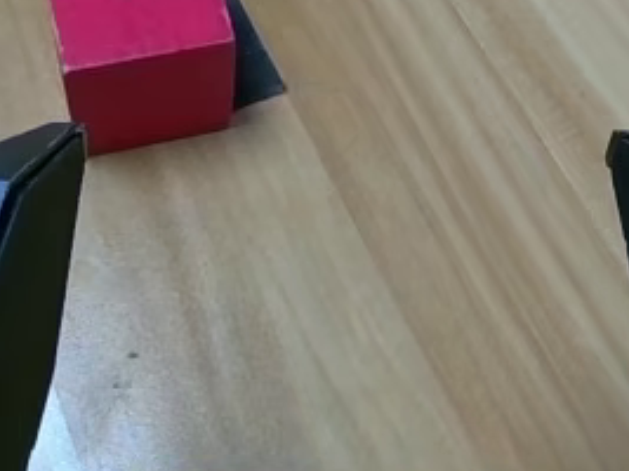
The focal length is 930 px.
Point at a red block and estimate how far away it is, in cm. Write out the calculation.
Position in the image: (137, 3)
Endpoints: (60, 48), (227, 18)
Size in the image = sqrt((227 - 60)^2 + (48 - 18)^2) = 170 px
Physical size: about 3.8 cm
Distance = focal length * physical size / size in the image = 930 * 3.8 / 170 = 20.8 cm
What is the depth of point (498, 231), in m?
0.231
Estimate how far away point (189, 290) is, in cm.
21.9
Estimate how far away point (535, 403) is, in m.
0.209
